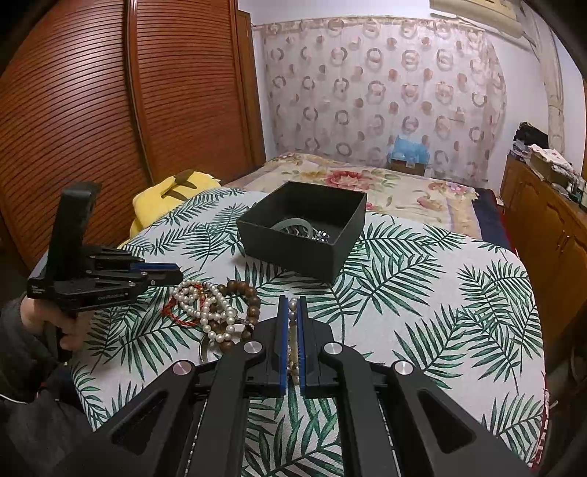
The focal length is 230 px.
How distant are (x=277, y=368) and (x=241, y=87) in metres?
1.480

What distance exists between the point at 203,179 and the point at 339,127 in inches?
62.89

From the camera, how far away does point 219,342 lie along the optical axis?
0.186m

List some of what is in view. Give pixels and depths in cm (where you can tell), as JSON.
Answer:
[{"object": "flower-print bed", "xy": [367, 180], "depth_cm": 116.3}, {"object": "pale green bangle", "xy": [294, 222]}]

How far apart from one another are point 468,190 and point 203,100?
157.5cm

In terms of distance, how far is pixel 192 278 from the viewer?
27.4 centimetres

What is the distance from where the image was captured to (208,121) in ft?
3.296

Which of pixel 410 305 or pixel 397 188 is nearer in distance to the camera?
pixel 410 305

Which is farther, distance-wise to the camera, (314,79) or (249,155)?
(314,79)

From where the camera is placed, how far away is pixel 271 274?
0.270m

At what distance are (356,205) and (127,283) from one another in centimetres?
29.1

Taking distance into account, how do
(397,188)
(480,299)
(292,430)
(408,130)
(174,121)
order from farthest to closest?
1. (408,130)
2. (397,188)
3. (174,121)
4. (480,299)
5. (292,430)

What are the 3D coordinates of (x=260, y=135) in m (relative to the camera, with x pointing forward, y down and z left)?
(2.136, -1.164, 0.335)

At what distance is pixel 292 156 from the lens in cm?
144.5

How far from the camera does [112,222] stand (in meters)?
0.715

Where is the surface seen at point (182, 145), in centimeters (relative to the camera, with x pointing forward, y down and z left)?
(91.2, -48.7, 52.8)

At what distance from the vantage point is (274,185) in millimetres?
1134

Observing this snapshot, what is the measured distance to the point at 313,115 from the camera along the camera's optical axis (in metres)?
1.900
